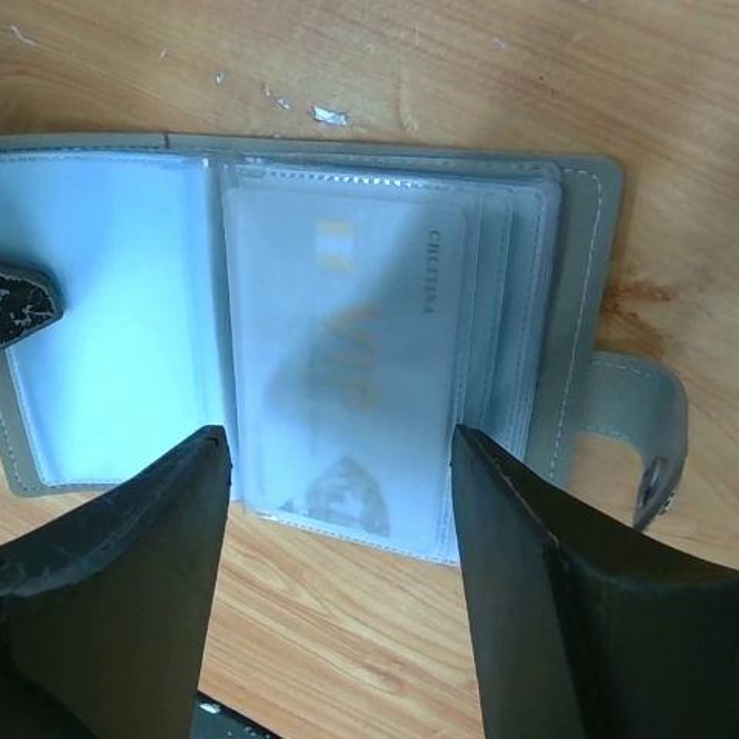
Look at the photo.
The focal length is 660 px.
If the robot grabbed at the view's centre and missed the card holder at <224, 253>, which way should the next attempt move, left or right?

left

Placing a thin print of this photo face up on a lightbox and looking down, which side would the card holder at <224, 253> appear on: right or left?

left

